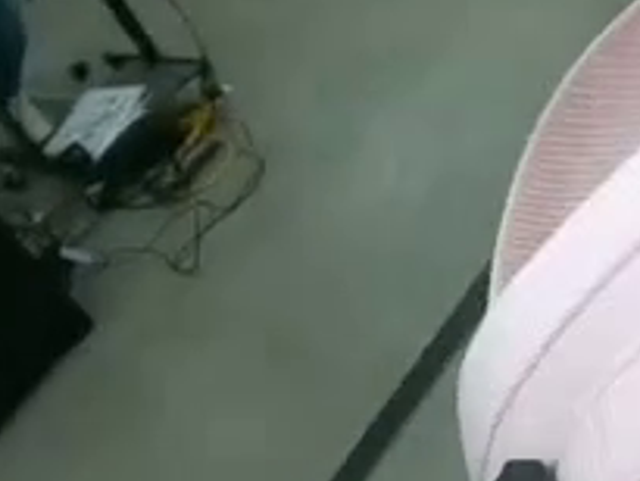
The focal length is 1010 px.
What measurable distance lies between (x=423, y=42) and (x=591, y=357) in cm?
306.5

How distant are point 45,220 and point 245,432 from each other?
1.39 metres

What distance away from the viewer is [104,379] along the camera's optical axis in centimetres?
259.7

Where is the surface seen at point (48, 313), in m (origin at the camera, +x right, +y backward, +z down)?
(-0.676, -2.689, 0.193)

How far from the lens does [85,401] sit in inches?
101.22

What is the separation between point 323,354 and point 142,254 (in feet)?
2.92

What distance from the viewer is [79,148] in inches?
132.37

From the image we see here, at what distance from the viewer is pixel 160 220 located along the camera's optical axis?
10.044ft

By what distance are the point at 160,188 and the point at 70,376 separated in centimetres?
74.2

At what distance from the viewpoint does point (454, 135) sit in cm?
265.0

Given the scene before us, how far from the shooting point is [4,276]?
2609mm

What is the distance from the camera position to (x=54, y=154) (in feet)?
11.13

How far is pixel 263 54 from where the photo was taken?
11.719ft

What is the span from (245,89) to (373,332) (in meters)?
1.43

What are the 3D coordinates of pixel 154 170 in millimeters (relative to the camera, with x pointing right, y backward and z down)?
(-503, -3319, -212)

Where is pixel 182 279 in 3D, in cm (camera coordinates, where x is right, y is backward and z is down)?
(-35.3, -277.5, 10.9)

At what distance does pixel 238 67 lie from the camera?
11.715 ft
